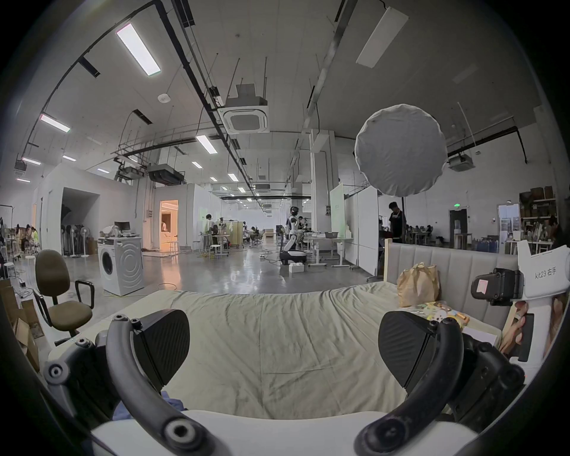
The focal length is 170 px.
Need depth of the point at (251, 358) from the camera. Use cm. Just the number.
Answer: 50.4
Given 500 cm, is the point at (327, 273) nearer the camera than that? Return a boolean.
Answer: True
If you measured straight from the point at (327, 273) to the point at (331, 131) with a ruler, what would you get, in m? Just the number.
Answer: 5.588
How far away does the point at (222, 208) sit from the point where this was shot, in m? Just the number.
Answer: 7.386
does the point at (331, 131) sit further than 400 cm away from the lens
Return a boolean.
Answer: True
